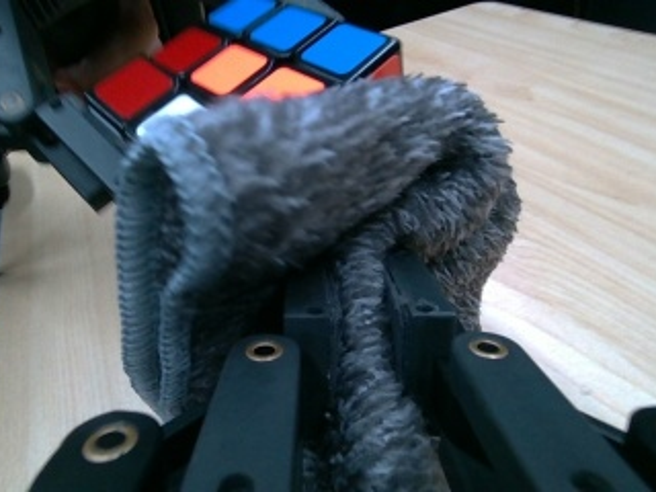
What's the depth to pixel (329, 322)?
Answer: 74mm
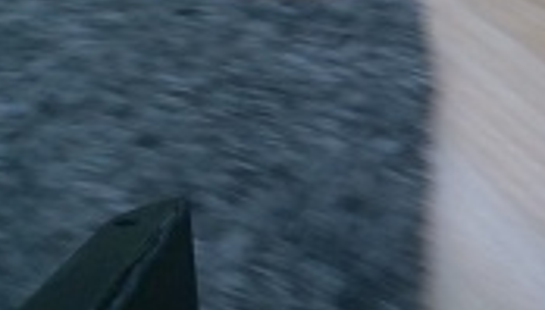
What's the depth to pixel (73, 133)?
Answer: 189mm
